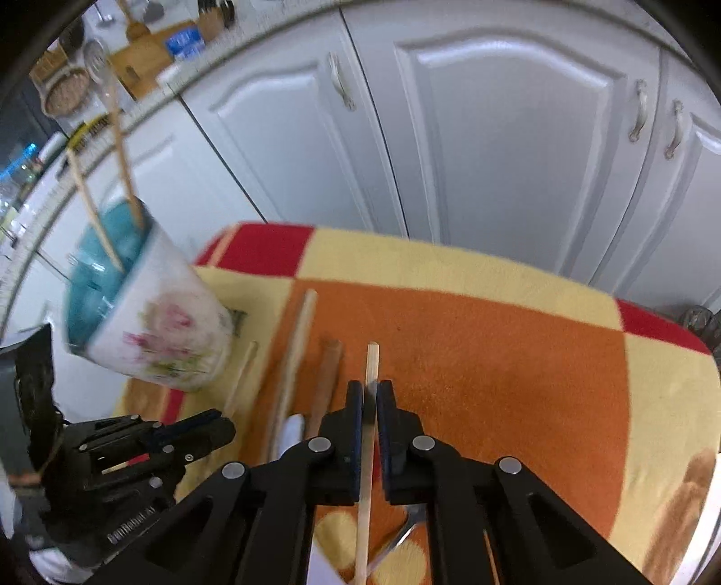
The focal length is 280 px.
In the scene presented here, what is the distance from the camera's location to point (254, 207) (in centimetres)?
73.2

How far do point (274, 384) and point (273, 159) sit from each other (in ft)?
1.835

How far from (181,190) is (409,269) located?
621 millimetres

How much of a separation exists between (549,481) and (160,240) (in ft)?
0.909

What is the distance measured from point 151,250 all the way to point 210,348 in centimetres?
9.0

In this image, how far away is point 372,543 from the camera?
0.391 feet

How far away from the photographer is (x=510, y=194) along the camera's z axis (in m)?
0.397

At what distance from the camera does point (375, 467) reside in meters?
0.139

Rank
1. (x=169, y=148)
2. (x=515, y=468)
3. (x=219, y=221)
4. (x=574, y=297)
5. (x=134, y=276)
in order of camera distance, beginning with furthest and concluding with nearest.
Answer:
(x=219, y=221)
(x=169, y=148)
(x=574, y=297)
(x=134, y=276)
(x=515, y=468)

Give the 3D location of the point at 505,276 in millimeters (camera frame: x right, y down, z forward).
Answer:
(100, -30, 175)

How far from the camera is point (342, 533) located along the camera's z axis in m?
0.126

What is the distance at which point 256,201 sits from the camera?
0.709 m

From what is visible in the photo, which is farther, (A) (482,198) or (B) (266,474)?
(A) (482,198)

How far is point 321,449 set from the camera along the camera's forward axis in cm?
7.6

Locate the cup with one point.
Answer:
(149, 324)

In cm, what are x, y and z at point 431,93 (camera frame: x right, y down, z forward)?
(9.9, -32.7, 29.4)

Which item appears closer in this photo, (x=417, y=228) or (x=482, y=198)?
(x=482, y=198)

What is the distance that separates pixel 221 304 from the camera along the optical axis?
0.734 ft
